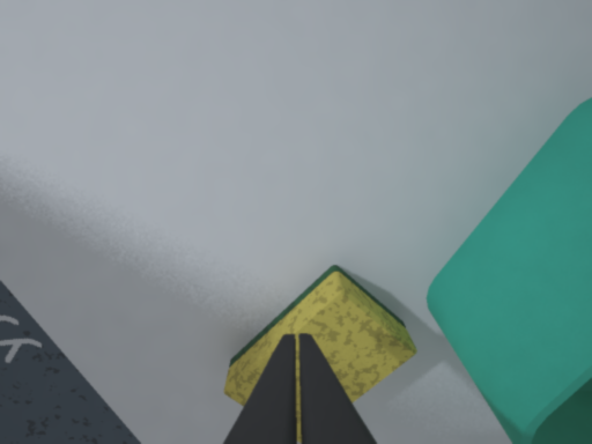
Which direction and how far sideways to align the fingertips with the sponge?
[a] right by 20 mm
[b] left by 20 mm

a

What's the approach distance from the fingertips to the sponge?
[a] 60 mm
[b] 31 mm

b

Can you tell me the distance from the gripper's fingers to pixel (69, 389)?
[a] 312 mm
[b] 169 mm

b

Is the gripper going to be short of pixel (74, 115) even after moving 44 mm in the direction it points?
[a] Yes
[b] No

a

